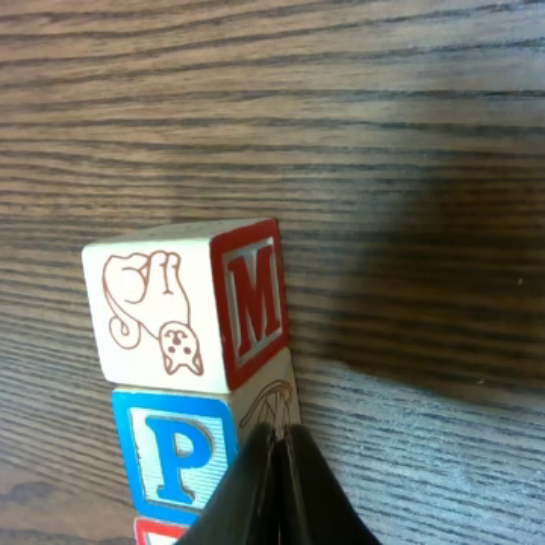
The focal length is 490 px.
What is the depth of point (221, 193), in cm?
11.7
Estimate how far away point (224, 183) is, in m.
0.116
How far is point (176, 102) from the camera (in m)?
0.117
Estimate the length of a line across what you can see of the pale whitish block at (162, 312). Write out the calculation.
Real size ≈ 4.0 cm
Edges: (93, 319), (283, 300)
Size in the image = √((283 − 93)² + (319 − 300)²) = 191 px
